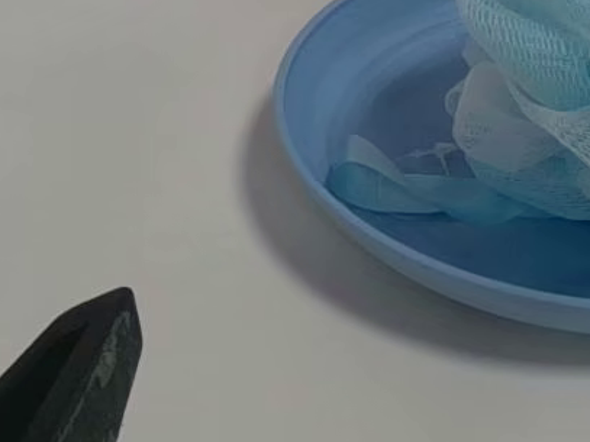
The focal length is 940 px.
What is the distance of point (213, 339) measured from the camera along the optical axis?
246 mm

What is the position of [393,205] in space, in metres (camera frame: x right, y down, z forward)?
(0.029, -0.004, 0.270)

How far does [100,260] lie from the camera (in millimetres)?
278

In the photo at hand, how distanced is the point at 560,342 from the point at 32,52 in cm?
24.2

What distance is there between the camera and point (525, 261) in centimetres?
25.1

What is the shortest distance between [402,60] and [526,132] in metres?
0.125

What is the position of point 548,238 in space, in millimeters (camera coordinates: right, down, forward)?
(71, 5, 258)

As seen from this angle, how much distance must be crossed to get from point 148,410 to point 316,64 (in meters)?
0.131

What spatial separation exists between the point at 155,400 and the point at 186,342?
0.066 ft

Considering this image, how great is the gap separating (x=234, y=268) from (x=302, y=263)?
1.9 centimetres

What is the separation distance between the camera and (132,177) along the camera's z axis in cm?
30.9

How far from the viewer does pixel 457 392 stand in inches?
8.71

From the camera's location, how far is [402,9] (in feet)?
1.105

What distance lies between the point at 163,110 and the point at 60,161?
0.040 metres

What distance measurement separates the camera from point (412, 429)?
21.4 centimetres

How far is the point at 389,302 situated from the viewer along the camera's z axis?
0.249 m

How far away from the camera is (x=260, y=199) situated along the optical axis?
291 millimetres

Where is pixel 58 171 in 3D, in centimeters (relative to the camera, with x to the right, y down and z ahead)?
(-7.4, -1.5, 31.5)
